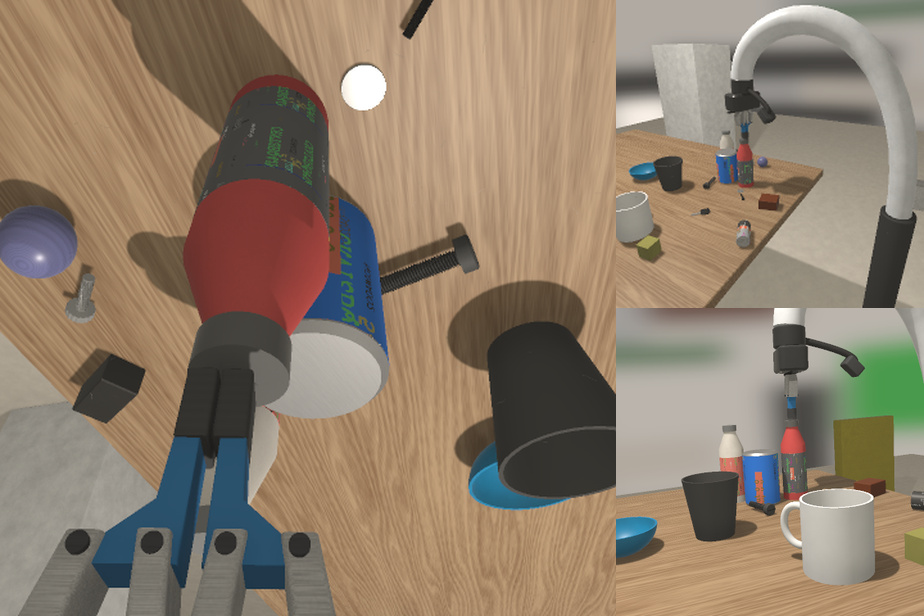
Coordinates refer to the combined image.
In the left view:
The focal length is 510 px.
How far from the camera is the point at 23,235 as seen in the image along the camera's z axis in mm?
281

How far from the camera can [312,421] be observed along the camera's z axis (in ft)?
1.52

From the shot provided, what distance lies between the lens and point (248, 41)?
0.792 feet

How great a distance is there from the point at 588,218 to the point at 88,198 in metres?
0.30

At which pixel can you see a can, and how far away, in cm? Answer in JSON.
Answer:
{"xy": [340, 327], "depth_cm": 22.1}

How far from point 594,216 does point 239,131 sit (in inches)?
8.71

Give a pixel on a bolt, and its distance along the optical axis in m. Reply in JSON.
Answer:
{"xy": [417, 18], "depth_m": 0.226}

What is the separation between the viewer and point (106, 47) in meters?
0.24

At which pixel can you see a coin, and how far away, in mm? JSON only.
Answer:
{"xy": [364, 86], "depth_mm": 252}

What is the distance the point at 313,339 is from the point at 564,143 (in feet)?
0.58

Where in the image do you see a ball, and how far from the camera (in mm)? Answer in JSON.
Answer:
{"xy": [36, 242], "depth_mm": 283}

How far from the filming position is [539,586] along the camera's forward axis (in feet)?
2.47

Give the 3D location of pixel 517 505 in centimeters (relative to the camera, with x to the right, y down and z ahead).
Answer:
(20.6, 19.3, 49.5)

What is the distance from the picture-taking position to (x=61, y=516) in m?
1.61

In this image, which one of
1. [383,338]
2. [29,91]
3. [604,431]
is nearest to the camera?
[383,338]

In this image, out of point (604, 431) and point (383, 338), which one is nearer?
point (383, 338)

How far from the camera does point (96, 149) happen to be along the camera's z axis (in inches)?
11.12

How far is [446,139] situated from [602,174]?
9.4 centimetres

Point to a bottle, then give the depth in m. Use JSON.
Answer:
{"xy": [261, 232], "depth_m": 0.164}

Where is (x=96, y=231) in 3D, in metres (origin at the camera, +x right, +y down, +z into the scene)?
(-0.133, -0.048, 0.322)

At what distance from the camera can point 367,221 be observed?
301 mm
